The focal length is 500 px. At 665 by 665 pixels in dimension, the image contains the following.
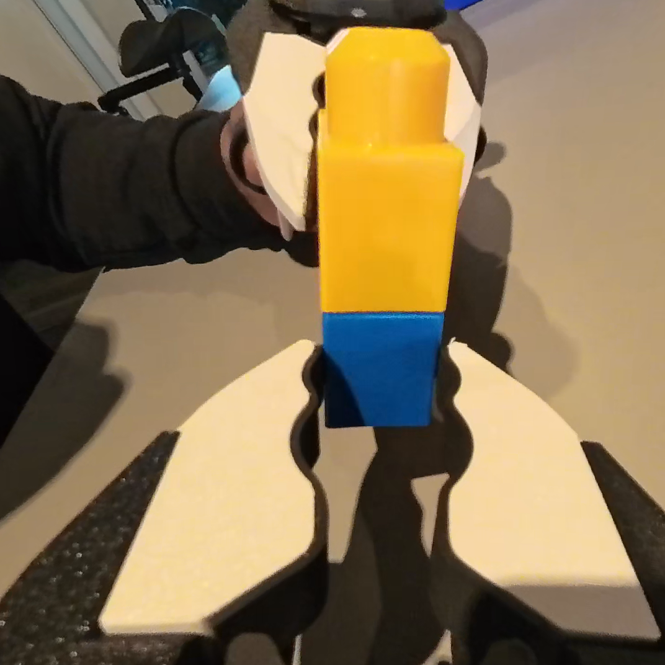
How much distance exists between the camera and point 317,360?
0.12m

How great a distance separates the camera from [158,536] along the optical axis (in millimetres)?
72

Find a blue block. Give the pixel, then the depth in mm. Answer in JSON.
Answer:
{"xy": [380, 379], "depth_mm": 131}

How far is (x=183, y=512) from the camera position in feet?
0.25

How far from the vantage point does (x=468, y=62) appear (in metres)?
0.20

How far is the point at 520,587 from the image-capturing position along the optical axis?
0.06 metres

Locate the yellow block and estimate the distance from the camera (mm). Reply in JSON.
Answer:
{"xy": [386, 227], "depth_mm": 109}

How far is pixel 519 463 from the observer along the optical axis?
0.08m

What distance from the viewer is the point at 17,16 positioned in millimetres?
2761

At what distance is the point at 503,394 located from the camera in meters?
0.10
